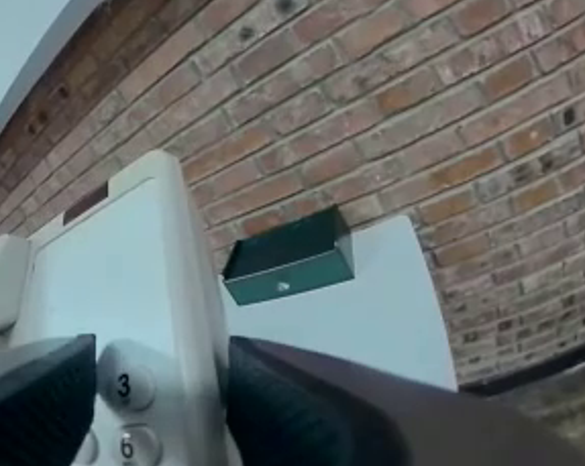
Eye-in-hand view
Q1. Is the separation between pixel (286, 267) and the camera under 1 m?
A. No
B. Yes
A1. B

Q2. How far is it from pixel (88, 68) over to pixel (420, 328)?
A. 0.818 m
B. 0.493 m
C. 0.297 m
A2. A

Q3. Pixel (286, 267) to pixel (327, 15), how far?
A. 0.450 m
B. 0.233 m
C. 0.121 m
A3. A

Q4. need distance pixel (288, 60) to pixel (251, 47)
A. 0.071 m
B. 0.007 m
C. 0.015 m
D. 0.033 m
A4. A

